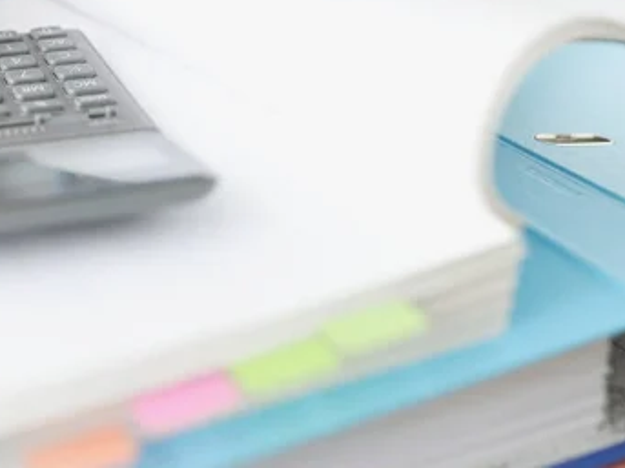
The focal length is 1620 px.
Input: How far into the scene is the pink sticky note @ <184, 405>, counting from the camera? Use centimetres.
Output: approx. 43 centimeters
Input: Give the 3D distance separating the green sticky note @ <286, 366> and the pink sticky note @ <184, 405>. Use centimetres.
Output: approx. 3 centimeters
